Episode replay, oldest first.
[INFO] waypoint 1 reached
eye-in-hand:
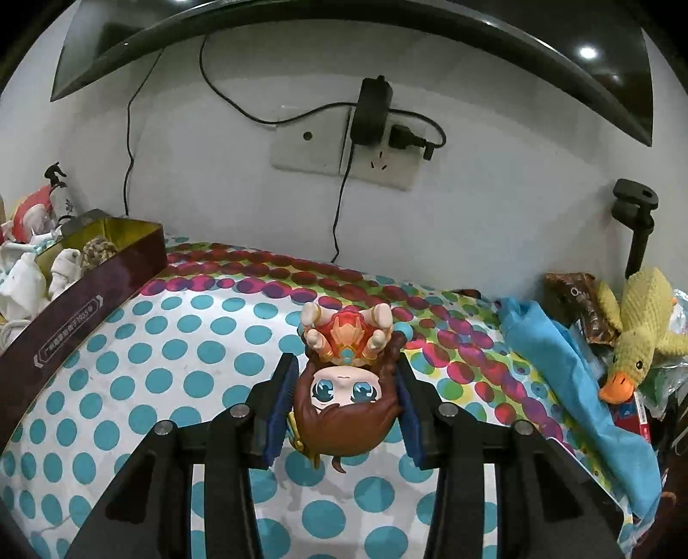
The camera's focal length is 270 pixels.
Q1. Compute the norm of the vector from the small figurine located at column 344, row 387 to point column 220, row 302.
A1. From the small figurine located at column 344, row 387 to point column 220, row 302 it is 0.199 m.

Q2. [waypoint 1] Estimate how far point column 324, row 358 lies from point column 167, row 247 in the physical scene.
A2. As the crow flies, point column 167, row 247 to point column 324, row 358 is 0.339 m.

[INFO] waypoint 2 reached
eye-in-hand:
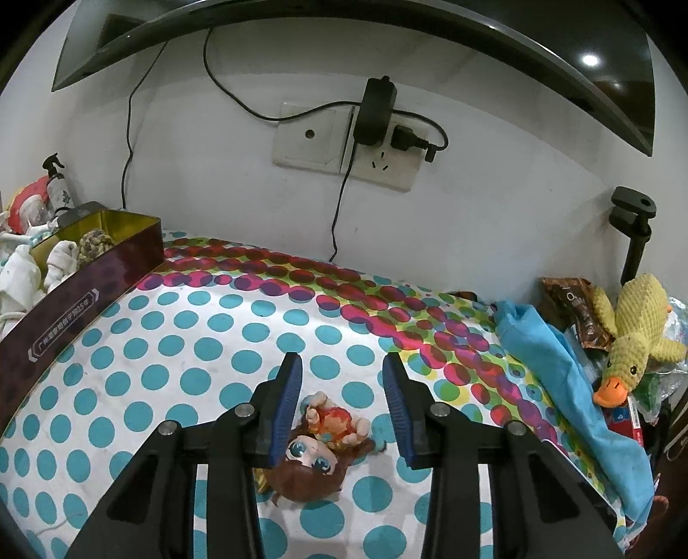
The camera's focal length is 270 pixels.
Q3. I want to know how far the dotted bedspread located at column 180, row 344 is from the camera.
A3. The depth of the dotted bedspread located at column 180, row 344 is 0.185 m.

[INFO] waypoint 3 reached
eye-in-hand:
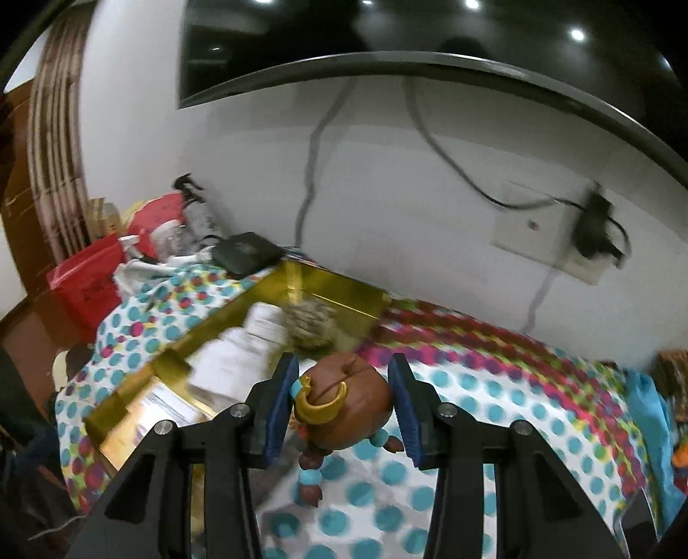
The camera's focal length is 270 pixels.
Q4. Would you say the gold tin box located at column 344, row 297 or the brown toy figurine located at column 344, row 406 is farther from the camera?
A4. When the gold tin box located at column 344, row 297 and the brown toy figurine located at column 344, row 406 are compared by camera distance, the farther is the gold tin box.

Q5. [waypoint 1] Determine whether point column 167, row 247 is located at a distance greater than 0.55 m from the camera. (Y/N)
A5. N

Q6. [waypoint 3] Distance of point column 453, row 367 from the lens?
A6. The depth of point column 453, row 367 is 0.284 m.

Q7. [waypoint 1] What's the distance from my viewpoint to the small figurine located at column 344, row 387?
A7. The range from the camera to the small figurine located at column 344, row 387 is 0.093 m.

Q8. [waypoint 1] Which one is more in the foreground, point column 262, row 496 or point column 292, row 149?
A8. Between point column 262, row 496 and point column 292, row 149, the one more in the foreground is point column 262, row 496.

